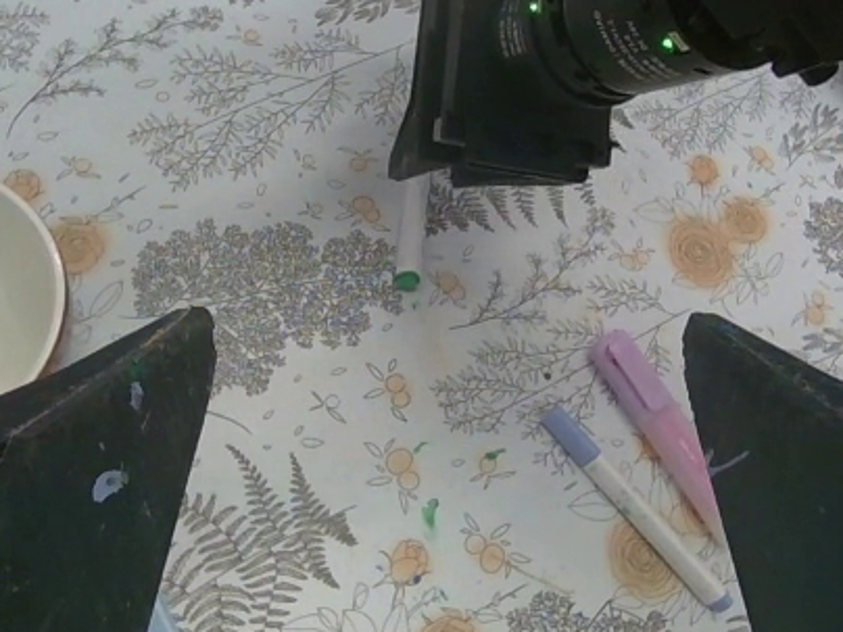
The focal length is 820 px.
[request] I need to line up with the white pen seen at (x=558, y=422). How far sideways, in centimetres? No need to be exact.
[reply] right 5
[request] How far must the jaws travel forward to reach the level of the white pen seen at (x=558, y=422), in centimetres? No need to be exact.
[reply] 10
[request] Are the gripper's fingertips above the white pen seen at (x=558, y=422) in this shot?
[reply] yes
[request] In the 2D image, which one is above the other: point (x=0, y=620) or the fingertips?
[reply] the fingertips
